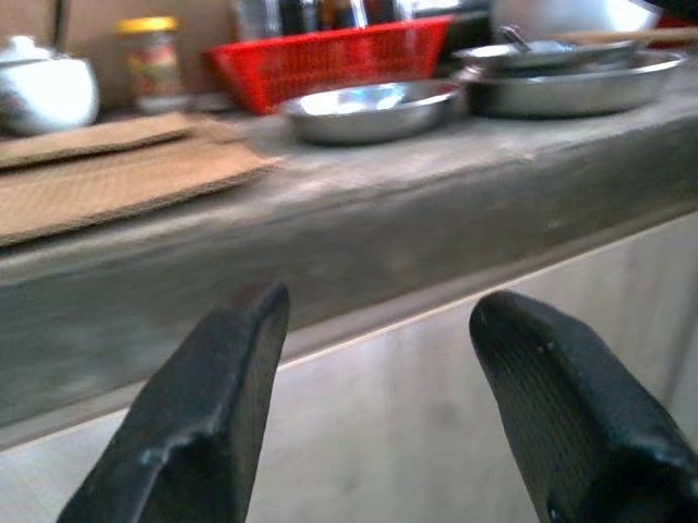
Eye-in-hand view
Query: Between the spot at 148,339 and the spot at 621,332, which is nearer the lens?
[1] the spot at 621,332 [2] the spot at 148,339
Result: 2
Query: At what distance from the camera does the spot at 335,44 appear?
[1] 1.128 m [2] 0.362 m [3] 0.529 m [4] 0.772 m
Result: 3
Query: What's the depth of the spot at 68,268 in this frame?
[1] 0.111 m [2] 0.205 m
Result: 2
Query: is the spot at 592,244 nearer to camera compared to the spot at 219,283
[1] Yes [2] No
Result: 2
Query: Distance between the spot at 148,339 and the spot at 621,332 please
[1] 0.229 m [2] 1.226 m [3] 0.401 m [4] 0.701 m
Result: 3
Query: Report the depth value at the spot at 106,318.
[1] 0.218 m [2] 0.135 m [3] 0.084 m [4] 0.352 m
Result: 1
